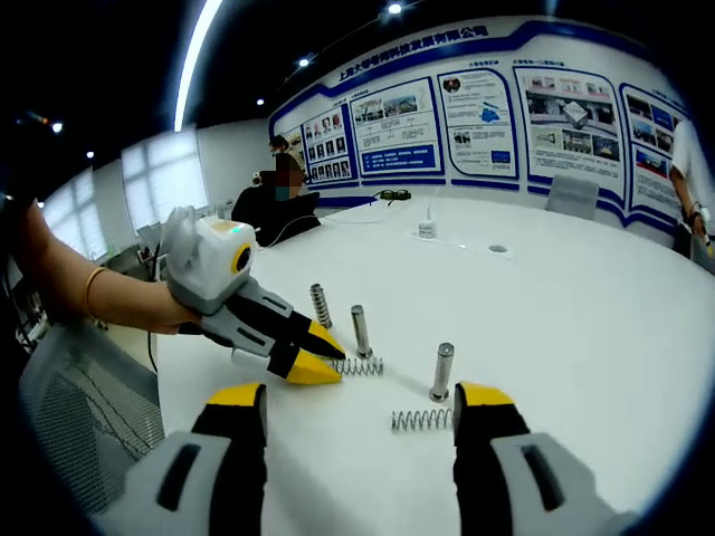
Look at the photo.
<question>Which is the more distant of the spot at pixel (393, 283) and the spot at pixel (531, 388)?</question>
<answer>the spot at pixel (393, 283)</answer>
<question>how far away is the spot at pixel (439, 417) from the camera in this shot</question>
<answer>15.4 cm</answer>
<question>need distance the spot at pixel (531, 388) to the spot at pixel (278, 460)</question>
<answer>22.0 cm</answer>
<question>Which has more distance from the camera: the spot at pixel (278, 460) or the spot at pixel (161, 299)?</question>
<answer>the spot at pixel (161, 299)</answer>
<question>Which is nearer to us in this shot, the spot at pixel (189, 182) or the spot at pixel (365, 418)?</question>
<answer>the spot at pixel (365, 418)</answer>
